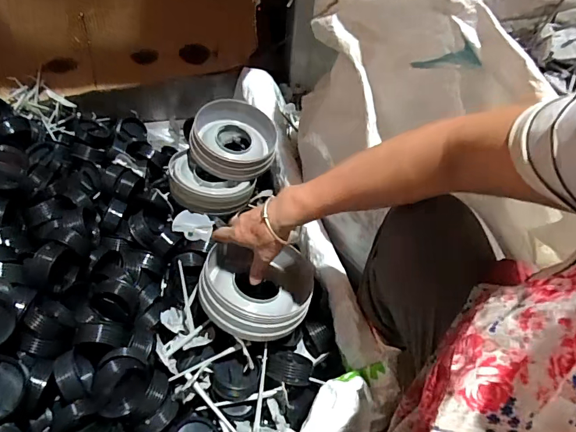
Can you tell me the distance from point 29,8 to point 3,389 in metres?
0.953

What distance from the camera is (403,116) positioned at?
1.839ft

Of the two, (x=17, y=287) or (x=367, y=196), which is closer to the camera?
(x=367, y=196)

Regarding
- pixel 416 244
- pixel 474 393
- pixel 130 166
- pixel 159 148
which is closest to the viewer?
pixel 474 393

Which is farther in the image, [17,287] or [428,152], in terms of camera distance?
[17,287]

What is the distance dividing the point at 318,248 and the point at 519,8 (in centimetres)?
55.5

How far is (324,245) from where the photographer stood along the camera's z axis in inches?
26.10

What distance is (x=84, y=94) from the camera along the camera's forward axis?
0.909 meters

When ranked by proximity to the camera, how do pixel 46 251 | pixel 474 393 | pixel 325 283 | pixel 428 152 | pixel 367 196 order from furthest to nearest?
pixel 325 283
pixel 46 251
pixel 367 196
pixel 428 152
pixel 474 393

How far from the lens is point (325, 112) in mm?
640

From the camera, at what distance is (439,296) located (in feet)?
1.628

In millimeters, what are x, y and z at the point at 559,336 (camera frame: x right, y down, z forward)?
(146, 65, 230)

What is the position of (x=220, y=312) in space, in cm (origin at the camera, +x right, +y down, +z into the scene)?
(-9.0, 12.8, 53.8)

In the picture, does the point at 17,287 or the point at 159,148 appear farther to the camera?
the point at 159,148

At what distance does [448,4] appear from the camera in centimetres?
43.2

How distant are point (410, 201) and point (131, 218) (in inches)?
18.22

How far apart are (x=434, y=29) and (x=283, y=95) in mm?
587

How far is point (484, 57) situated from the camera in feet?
1.448

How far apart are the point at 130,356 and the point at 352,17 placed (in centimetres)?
55.4

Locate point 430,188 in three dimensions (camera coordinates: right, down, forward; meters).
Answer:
(0.138, -0.027, 0.409)

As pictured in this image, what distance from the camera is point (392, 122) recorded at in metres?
0.566

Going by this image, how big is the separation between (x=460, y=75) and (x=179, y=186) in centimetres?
45.8

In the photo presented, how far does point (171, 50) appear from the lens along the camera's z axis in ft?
3.804
